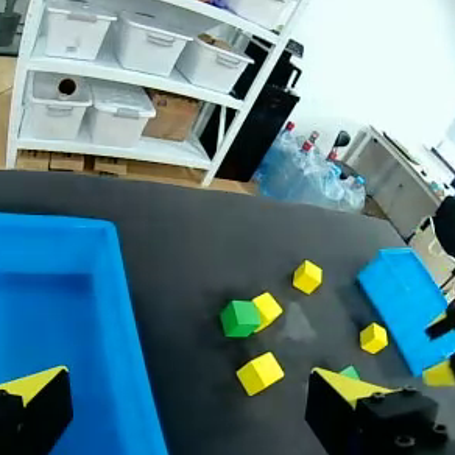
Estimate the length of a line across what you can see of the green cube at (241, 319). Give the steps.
Actual span ~ 4.2 cm
Edges: (220, 319), (259, 319)
Apparent span = 259 - 220 = 39 px
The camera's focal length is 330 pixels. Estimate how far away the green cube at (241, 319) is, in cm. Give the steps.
Distance from the camera = focal length * actual span / apparent span = 330 * 4.2 / 39 = 35.5 cm
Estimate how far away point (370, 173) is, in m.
2.75
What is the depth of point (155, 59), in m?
1.27
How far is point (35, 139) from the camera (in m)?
1.34
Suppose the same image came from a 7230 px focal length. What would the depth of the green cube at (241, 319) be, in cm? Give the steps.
Distance from the camera = focal length * actual span / apparent span = 7230 * 4.2 / 39 = 778.6 cm
